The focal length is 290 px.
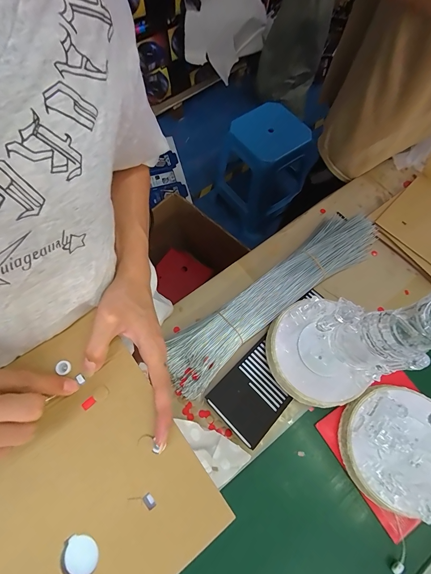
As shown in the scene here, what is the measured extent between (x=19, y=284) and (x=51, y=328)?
7.2cm

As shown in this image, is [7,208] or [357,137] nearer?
[7,208]

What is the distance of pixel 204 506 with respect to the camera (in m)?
0.229

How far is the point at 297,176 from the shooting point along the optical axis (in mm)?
1451

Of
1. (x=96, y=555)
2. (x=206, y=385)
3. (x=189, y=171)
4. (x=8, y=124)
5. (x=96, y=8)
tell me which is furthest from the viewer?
(x=189, y=171)

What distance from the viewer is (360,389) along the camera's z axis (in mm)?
527

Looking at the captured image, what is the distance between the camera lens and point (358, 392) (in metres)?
0.525

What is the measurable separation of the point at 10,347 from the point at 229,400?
400 millimetres

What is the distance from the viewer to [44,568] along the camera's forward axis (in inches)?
8.54

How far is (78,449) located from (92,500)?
0.040 metres

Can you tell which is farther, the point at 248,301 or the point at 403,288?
the point at 403,288

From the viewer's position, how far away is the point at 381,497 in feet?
1.556

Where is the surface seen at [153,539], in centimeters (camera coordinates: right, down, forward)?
(-4.8, 19.7, 22.2)

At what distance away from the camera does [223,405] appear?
54.3cm

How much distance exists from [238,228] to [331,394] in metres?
1.130

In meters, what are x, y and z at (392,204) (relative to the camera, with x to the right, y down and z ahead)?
(0.443, -0.207, 0.715)

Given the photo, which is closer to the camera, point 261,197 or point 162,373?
point 162,373

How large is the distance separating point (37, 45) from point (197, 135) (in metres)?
1.948

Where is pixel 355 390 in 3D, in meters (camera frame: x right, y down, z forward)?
(0.258, 0.192, 0.526)

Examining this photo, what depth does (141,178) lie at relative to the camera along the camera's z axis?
35.5 cm

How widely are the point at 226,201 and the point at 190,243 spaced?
1.264 ft

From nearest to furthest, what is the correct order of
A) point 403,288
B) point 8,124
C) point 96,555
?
point 8,124 → point 96,555 → point 403,288

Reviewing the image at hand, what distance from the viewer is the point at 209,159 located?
5.934ft
